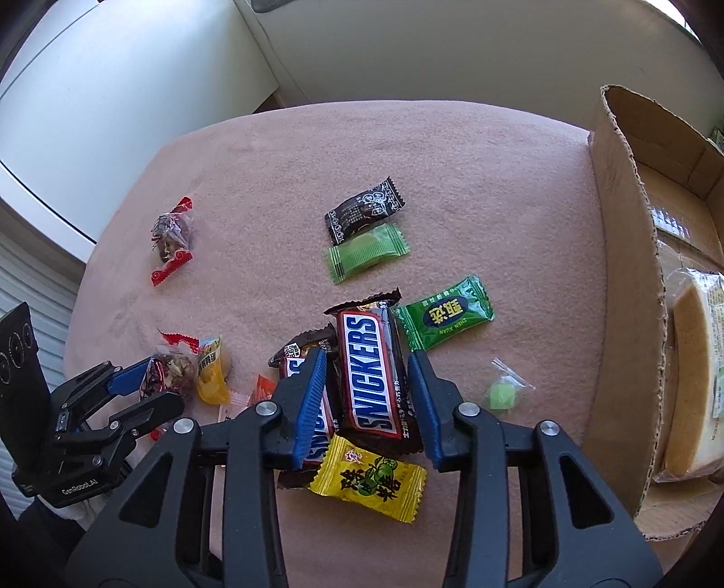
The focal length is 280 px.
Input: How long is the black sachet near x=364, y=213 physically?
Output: Roughly 2 inches.
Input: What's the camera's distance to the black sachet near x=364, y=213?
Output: Roughly 7 inches.
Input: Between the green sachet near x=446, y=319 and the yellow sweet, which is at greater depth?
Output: The green sachet.
